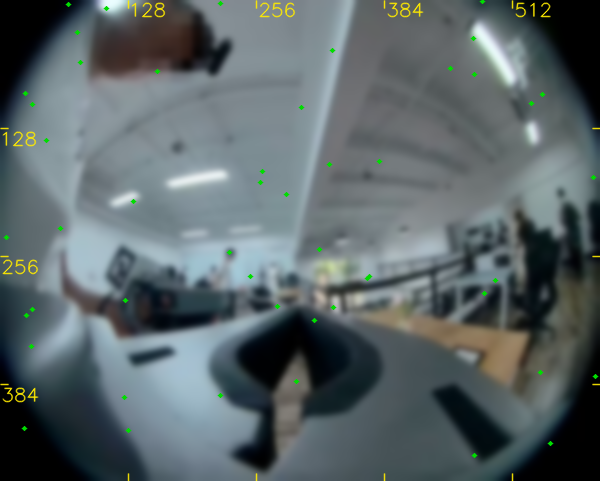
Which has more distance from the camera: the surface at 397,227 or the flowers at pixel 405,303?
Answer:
The surface at 397,227.
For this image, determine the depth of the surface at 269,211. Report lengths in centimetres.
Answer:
549 cm.
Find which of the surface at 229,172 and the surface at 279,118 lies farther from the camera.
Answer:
The surface at 229,172.
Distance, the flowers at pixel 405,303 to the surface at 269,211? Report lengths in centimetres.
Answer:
538 cm.
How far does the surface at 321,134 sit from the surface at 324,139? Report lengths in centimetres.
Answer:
5 cm.
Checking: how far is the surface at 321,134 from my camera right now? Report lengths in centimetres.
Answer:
90 cm.
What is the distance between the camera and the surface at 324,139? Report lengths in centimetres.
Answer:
93 cm.
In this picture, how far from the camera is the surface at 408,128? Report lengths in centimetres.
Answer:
205 cm.
